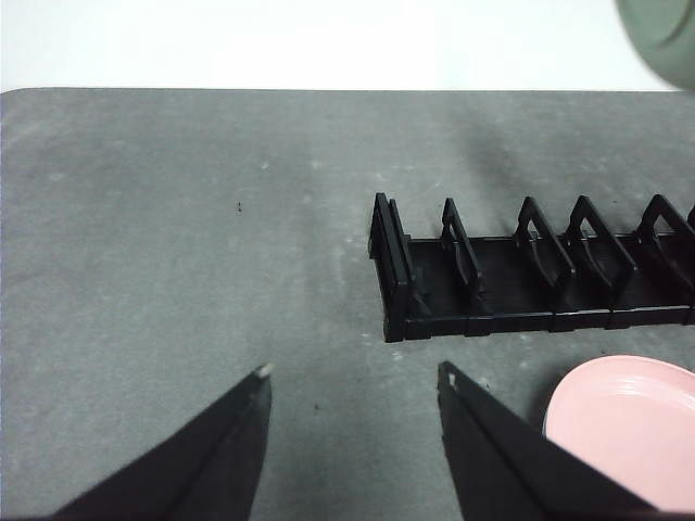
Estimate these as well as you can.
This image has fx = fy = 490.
the pink plate at [621, 411] alignment move from the gripper's centerline = 22 centimeters right, 19 centimeters down.
approach-axis distance from the fingertips to the pink plate at [621, 411] = 23 centimeters.
